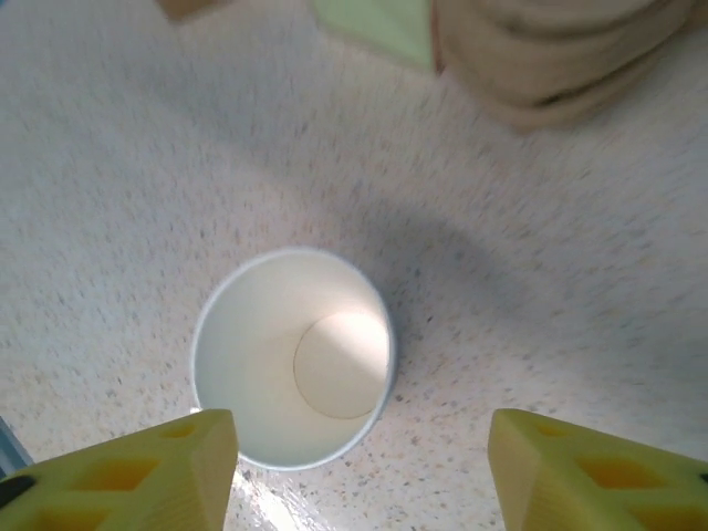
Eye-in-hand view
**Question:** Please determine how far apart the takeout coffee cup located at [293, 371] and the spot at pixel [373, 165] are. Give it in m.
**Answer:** 0.143 m

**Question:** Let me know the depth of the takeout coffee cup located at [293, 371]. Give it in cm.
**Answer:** 26.6 cm

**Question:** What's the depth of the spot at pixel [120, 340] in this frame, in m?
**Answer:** 0.301 m

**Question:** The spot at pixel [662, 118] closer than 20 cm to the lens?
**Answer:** no

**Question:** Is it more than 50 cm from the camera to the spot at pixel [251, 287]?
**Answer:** no

